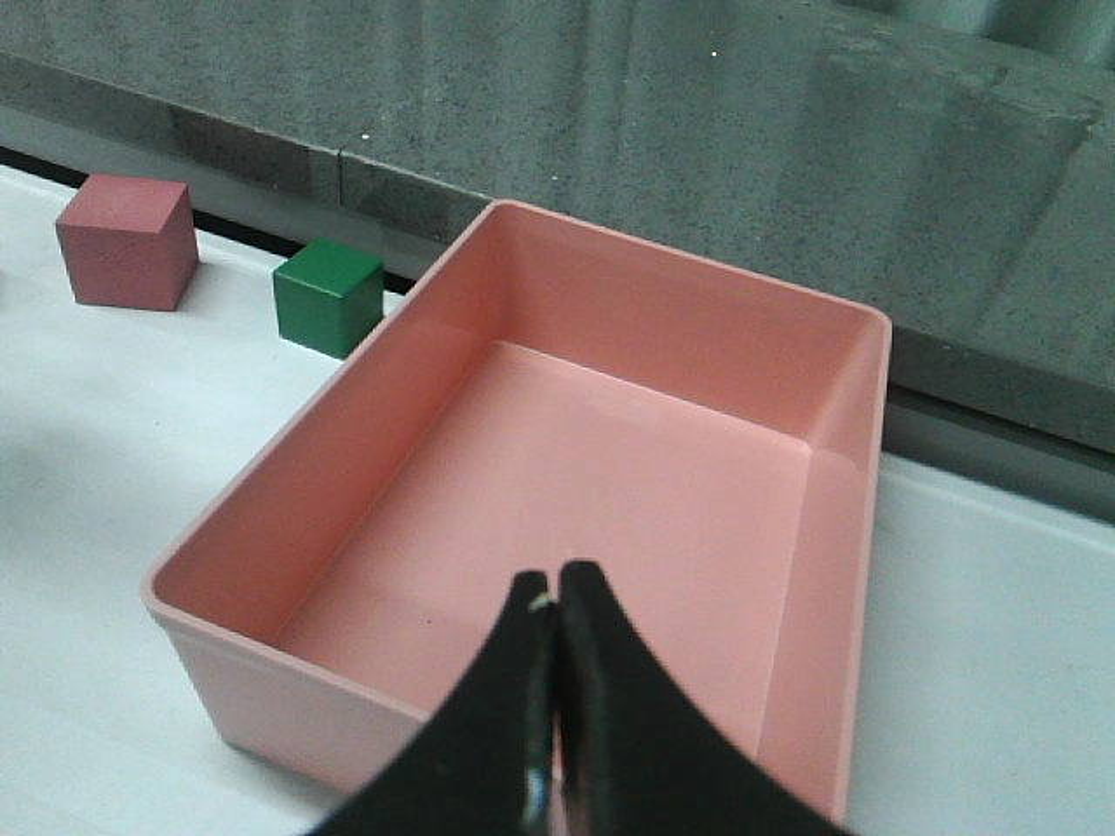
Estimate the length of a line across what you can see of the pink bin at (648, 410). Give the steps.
Real size ≈ 25.3 cm
Edge pixels: (237, 478), (869, 537)
Size in pixels = √((869 - 237)² + (537 - 478)²) = 635 px
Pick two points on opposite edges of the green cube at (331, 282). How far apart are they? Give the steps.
Real size ≈ 6.7 cm
Edge pixels: (308, 345), (345, 246)
Size in pixels = √((345 - 308)² + (345 - 246)²) = 106 px
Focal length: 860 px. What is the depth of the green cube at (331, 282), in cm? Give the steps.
Distance from the camera = focal length × real size / size in pixels = 860 × 6.7 / 106 = 54.4 cm
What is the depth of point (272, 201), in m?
0.581
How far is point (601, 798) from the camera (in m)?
0.066
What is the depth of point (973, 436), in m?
0.517
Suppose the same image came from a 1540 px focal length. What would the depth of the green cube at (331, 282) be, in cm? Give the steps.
Distance from the camera = focal length × real size / size in pixels = 1540 × 6.7 / 106 = 97.3 cm
